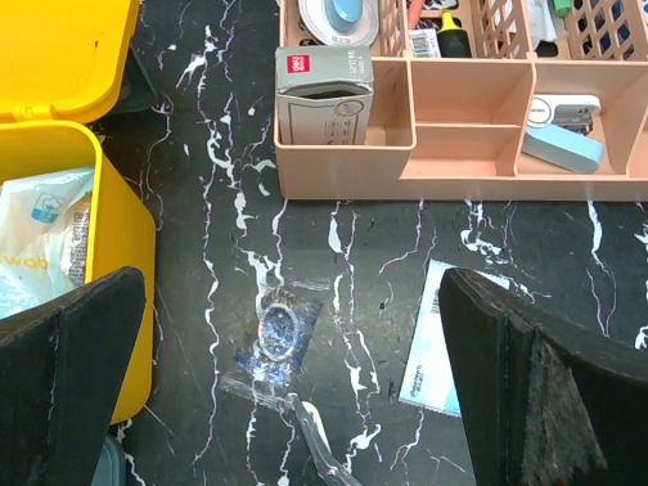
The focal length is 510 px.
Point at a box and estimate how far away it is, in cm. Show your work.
Pixel: (324, 82)
Edge pixels: (277, 95), (372, 95)
Apparent span = 372 - 277 = 95 px
Actual span ≈ 5.3 cm
Depth = focal length * actual span / apparent span = 510 * 5.3 / 95 = 28.5 cm
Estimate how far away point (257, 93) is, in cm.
40.9
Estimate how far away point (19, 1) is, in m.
0.345
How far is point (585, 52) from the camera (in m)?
0.415
